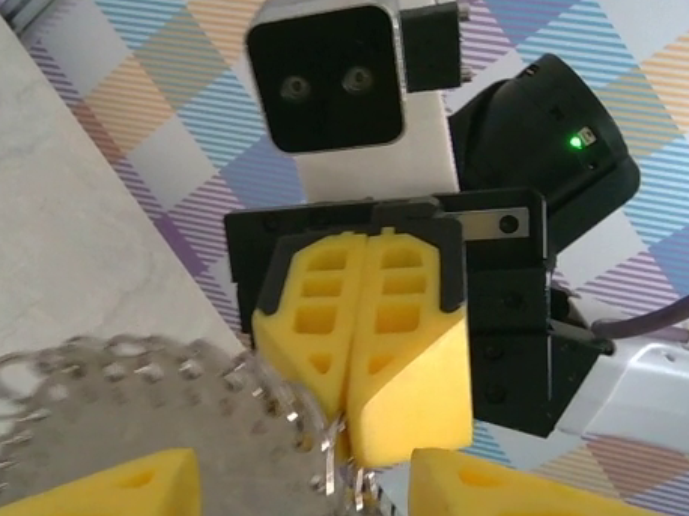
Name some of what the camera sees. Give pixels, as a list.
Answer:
- blurred keyring (128, 405)

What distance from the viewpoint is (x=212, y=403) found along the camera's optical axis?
120 mm

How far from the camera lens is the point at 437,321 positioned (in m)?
0.13

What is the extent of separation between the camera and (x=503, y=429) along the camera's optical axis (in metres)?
0.74

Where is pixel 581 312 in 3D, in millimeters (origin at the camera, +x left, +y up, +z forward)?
(-120, -27, 309)

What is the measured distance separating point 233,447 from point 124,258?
0.50 meters

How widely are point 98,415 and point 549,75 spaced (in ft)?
0.70

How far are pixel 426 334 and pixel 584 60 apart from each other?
597mm

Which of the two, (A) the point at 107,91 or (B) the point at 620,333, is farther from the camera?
(A) the point at 107,91

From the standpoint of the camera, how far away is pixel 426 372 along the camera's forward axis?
12.5 cm

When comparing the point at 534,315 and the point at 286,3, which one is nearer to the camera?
the point at 286,3

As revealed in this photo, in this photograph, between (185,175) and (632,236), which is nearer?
(632,236)

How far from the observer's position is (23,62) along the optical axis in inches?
24.16

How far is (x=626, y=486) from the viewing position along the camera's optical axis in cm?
73.9

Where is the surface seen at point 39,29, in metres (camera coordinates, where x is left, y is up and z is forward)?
(0.374, 0.282, 0.694)

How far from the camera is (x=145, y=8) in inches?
26.68

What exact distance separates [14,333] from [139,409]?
1.122ft

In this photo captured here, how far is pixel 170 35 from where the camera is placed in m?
0.68
